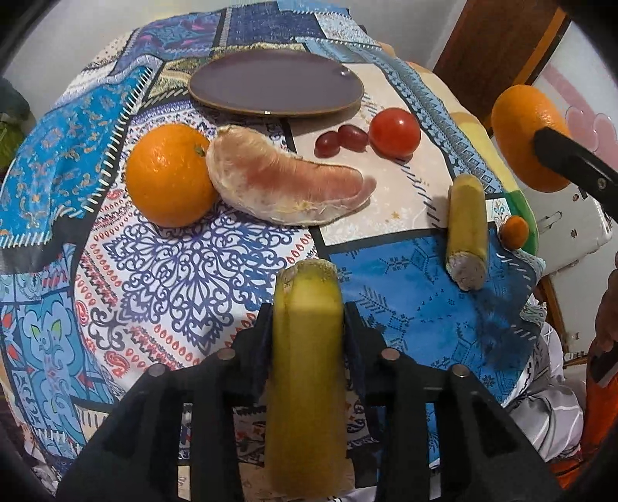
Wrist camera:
<question>How wide do my fingers need to spread to hold the peeled pinkish pomelo segment at <286, 189>?
[A] 4.4 centimetres
[B] 6.9 centimetres</question>
<answer>A</answer>
<question>The peeled pinkish pomelo segment at <286, 189> — depth?
[A] 29.3 centimetres
[B] 13.7 centimetres</question>
<answer>B</answer>
<question>Report the point-to-point distance between the peeled pinkish pomelo segment at <286, 189> and the red tomato at <394, 131>.
[A] 19.9 centimetres
[B] 4.0 centimetres
[C] 6.8 centimetres
[D] 11.6 centimetres</question>
<answer>D</answer>
<question>Is the blue-and-white patterned tablecloth at <185, 263> farther from the camera than the dark purple oval plate at <276, 83>, or is it the other way around?
[A] the blue-and-white patterned tablecloth
[B] the dark purple oval plate</question>
<answer>B</answer>
<question>Estimate the true distance between the blue-and-white patterned tablecloth at <185, 263> and the dark purple oval plate at <276, 83>.
[A] 12.4 centimetres
[B] 7.1 centimetres
[C] 21.5 centimetres</question>
<answer>C</answer>
